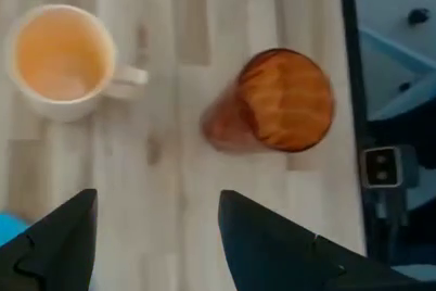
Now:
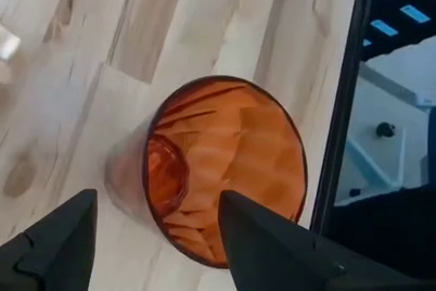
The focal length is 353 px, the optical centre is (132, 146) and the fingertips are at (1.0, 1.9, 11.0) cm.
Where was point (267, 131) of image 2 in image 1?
[300, 73]
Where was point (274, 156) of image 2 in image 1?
[309, 86]
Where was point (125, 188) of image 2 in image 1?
[228, 130]
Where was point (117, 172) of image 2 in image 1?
[217, 127]
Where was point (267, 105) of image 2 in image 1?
[294, 57]
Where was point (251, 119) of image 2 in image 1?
[285, 69]
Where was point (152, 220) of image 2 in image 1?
[254, 141]
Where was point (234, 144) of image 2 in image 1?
[280, 87]
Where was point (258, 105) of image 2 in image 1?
[288, 59]
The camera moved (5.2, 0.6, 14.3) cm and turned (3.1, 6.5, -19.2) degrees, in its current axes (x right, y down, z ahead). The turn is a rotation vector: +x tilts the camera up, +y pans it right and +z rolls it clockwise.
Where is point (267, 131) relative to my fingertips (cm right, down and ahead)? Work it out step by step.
Match in image 1: (300, 73)
Lens distortion: small, but the shift is too small to rely on once the turn is undone
Depth ≈ 18.9 cm
Right of the camera = (x − centre x) × depth ÷ focal length = (267 − 132) × 18.9 ÷ 353 = 7.2 cm
Down from the camera = (y − centre y) × depth ÷ focal length = (131 − 146) × 18.9 ÷ 353 = -0.8 cm
From the fingertips = (right, down, depth) − fingertips = (7.2, -0.8, 18.9) − (1.0, 1.9, 11.0) = (6.2, -2.7, 7.9) cm
Between the fingers? no
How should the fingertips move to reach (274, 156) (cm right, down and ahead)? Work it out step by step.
Match in image 1: (309, 86)
Lens distortion: small
Without the rotation = (309, 86) rotated by (-3.1, -6.5, 19.2) degrees = (268, 159)
Disparity in x = 268 − 274 = -6 px, too small to triangulate
Depth ≈ 18.9 cm
Right of the camera = (x − centre x) × depth ÷ focal length = (274 − 132) × 18.9 ÷ 353 = 7.6 cm
Down from the camera = (y − centre y) × depth ÷ focal length = (156 − 146) × 18.9 ÷ 353 = 0.5 cm
From the fingertips = (right, down, depth) − fingertips = (7.6, 0.5, 18.9) − (1.0, 1.9, 11.0) = (6.6, -1.4, 7.9) cm
Between the fingers? no
